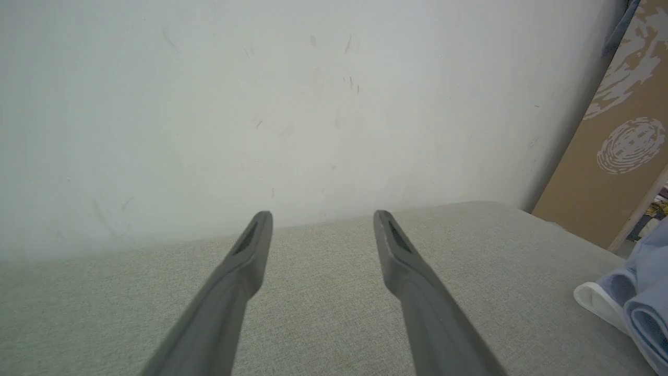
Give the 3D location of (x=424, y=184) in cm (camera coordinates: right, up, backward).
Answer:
(24.5, -0.3, -68.7)

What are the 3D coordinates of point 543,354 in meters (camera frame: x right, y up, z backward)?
(0.181, -0.147, -0.211)

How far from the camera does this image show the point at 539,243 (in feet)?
1.29

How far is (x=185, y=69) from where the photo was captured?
34.8 cm

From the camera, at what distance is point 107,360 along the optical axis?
0.17 metres

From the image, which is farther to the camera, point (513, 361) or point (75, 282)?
point (75, 282)

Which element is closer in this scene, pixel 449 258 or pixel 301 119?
pixel 449 258

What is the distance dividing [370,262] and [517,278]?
0.589 feet

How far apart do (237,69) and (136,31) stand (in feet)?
0.41

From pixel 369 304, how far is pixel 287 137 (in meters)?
0.31

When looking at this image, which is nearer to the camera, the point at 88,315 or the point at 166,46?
the point at 88,315

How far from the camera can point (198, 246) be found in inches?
12.56

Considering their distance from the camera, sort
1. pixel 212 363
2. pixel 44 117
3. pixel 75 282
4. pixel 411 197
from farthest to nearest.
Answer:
pixel 411 197, pixel 44 117, pixel 75 282, pixel 212 363

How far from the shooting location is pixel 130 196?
1.296 feet

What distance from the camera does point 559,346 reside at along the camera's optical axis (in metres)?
0.22

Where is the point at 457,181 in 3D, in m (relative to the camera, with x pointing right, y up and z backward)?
(0.367, 0.003, -0.749)

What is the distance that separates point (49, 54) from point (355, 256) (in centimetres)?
43.6

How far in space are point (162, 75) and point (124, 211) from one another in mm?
224

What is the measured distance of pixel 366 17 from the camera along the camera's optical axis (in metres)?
0.42

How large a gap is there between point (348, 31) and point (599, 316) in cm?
49.5

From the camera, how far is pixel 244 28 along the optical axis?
1.167ft

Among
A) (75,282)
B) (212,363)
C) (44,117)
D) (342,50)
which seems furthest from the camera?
(342,50)

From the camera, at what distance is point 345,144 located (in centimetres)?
51.9
